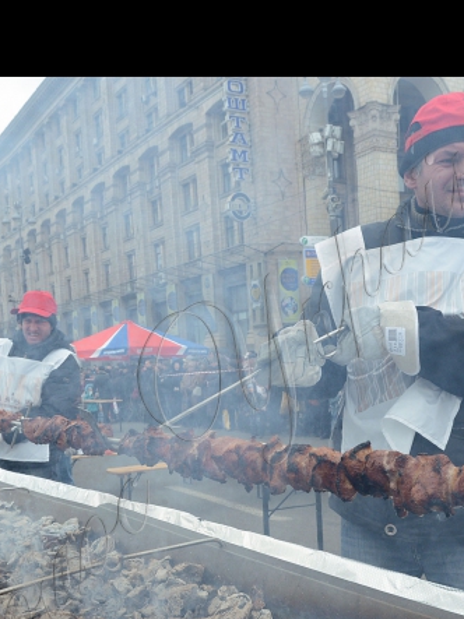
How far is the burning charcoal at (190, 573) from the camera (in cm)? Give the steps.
Opposite edges: (173, 570), (203, 575)
True span ≈ 10.8 cm
Apparent span = √((203 - 173)² + (575 - 570)²) = 30 px
Focal length ≈ 630 px
Depth = focal length × true span / apparent span = 630 × 10.8 / 30 = 226.8 cm
